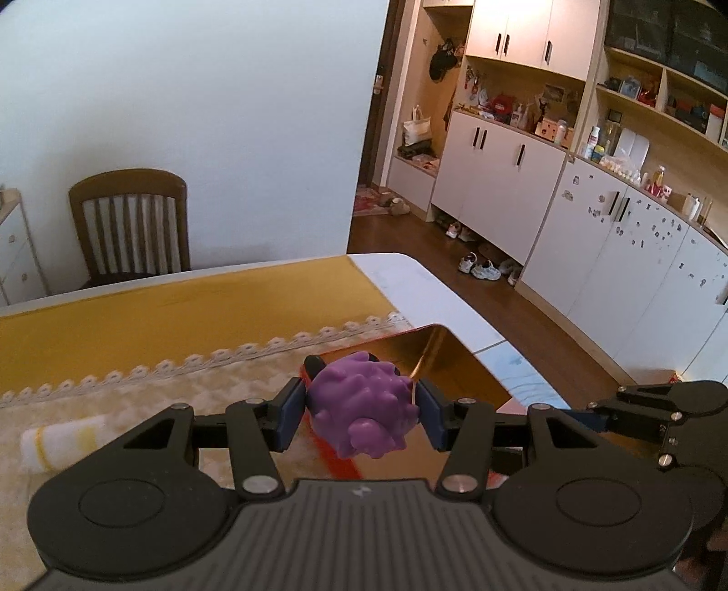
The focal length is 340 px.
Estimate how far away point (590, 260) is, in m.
1.590
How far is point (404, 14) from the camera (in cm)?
215.3
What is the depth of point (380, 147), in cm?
293.9
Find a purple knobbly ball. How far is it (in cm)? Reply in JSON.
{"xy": [364, 405], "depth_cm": 13.3}
